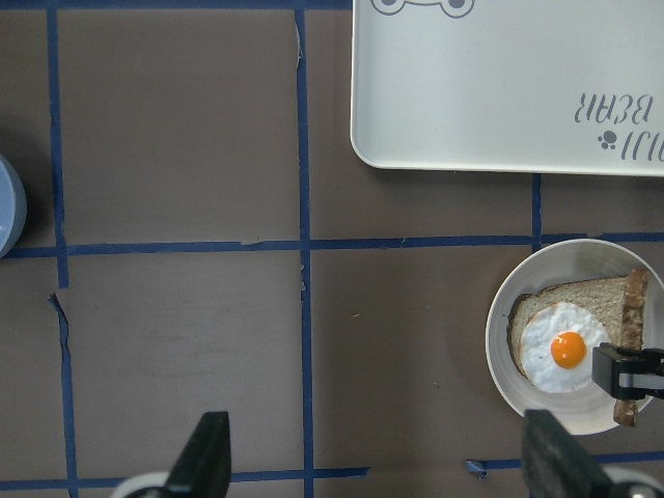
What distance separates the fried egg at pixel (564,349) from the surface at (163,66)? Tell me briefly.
Best guess: 18.9 inches.

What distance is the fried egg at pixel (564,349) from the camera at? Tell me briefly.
Somewhere near 18.5 inches.

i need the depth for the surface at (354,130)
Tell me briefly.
Roughly 18.8 inches.

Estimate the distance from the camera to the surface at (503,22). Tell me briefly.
It's about 19.1 inches away.

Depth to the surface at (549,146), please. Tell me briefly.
Around 19.4 inches.

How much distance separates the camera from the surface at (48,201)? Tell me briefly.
About 18.5 inches.

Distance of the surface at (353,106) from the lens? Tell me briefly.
18.7 inches from the camera.

